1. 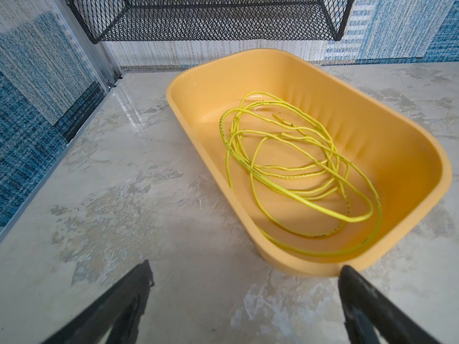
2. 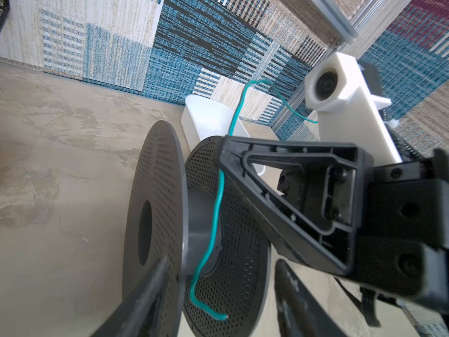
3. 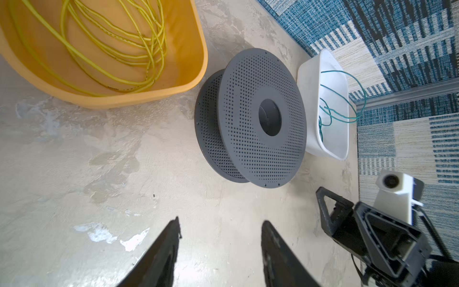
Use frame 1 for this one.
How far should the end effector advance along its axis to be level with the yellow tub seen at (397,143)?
9.7 cm
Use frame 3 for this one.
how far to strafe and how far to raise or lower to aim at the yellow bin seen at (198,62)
2.3 cm to the left; 7.7 cm up
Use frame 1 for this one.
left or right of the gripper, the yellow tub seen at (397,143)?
Right
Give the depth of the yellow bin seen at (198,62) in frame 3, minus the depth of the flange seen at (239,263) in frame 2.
4.9 cm
